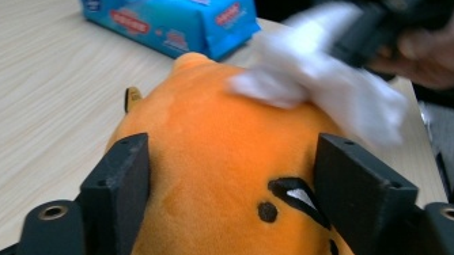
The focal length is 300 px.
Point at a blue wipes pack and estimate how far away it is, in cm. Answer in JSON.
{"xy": [177, 11], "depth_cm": 30.1}
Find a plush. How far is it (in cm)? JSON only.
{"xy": [239, 239], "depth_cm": 8.3}
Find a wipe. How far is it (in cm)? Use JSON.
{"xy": [295, 75], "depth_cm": 11.2}
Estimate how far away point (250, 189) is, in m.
0.087
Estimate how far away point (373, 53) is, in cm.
12.1
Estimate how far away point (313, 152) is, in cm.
9.9
